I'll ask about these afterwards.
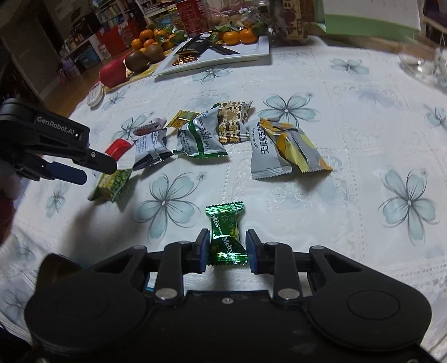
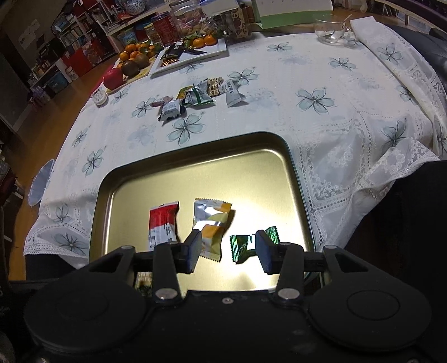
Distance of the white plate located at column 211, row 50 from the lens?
550 mm
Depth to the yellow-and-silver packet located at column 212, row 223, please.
250 mm
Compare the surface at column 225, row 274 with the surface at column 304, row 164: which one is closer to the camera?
the surface at column 225, row 274
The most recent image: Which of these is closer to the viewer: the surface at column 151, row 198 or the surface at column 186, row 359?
the surface at column 186, row 359
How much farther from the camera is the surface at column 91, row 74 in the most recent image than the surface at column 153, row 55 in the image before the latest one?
1530 mm
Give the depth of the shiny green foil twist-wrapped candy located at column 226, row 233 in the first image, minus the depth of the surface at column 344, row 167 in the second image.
-112 mm
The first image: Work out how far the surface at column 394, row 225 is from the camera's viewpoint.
140 mm
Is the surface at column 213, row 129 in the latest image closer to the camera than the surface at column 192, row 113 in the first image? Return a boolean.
false
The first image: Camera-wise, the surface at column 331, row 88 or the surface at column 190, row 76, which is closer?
the surface at column 331, row 88
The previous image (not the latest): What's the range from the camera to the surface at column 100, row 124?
366 mm
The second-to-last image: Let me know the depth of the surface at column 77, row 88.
1908 mm
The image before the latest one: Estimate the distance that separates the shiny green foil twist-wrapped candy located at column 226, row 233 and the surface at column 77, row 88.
2858 mm
